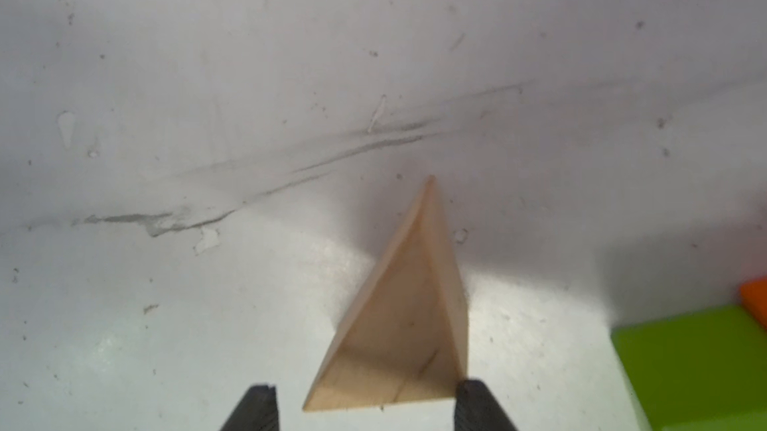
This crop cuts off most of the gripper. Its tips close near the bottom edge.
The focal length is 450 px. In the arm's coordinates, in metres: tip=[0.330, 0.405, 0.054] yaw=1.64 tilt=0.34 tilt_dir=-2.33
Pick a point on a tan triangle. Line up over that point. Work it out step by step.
Tan triangle: pixel (404, 316)
Going straight down, the gripper lands at: (370, 387)
Gap right in the image ≈ 0.007 m
Gap up in the image ≈ 0.018 m
Image right, in the arm's axes = (cos(yaw), sin(yaw)) = (cos(1.64), sin(1.64)) = (-0.069, 0.998)
Image up, in the arm's axes = (-sin(yaw), cos(yaw)) = (-0.998, -0.069)
Move = gap right × image right + gap up × image up = 0.007 × (-0.069, 0.998) + 0.018 × (-0.998, -0.069) = (-0.018, 0.006) m
New position = tip + move = (0.330, 0.405) + (-0.018, 0.006) = (0.312, 0.411) m
Length of the move = √((-0.018)² + 0.006²) = 0.019 m
Lined up before the move (within 0.02 m)? 0.019 < 0.02, so yes
